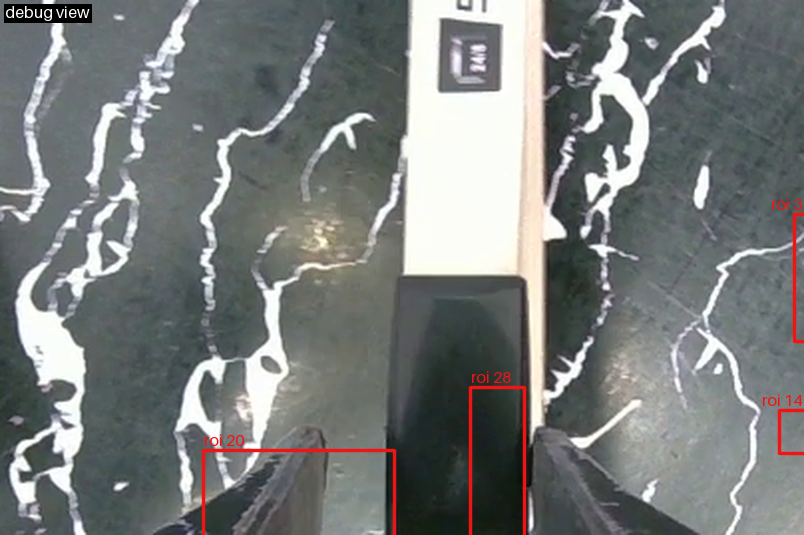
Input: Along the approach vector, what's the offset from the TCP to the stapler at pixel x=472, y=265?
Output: 0.027m
